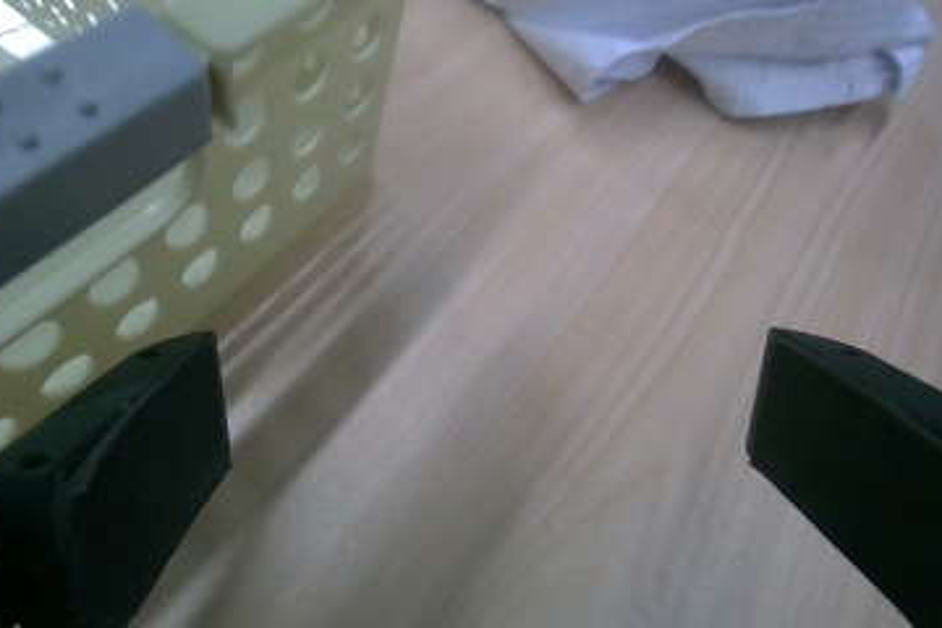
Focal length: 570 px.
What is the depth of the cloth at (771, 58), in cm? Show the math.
True span ≈ 13.1 cm
Edges: (542, 58), (922, 58)
Span in pixels = 922 - 542 = 380 px
Distance from the camera = focal length × true span / span in pixels = 570 × 13.1 / 380 = 19.6 cm
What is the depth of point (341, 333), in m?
0.14
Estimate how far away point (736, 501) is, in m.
0.14
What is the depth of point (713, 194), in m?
0.18
